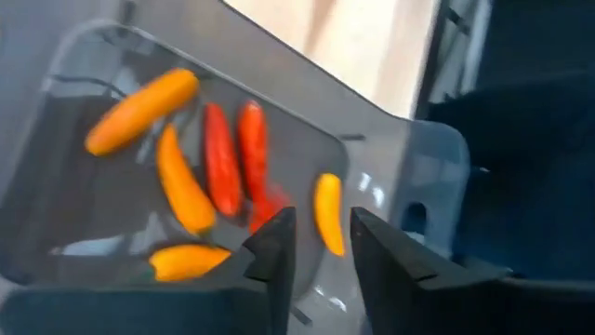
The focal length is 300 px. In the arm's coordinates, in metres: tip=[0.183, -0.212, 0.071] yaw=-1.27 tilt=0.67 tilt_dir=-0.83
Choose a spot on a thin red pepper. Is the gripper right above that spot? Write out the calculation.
Thin red pepper: pixel (224, 181)
Going straight down, the gripper lands at: (243, 196)
Error right in the picture ~ -0.012 m
Error up in the picture ~ 0.009 m
Picture right, in the arm's axes = (cos(yaw), sin(yaw)) = (cos(-1.27), sin(-1.27)) = (0.296, -0.955)
Picture up, in the arm's axes = (-sin(yaw), cos(yaw)) = (0.955, 0.296)
Move = error right * picture right + error up * picture up = -0.012 * (0.296, -0.955) + 0.009 * (0.955, 0.296) = (0.005, 0.014) m
Target = tip + move = (0.183, -0.212) + (0.005, 0.014) = (0.188, -0.198) m
Distance to move = sqrt(0.005**2 + 0.014**2) = 0.015 m
Lined up (within 0.02 m)? 0.015 < 0.02, so yes
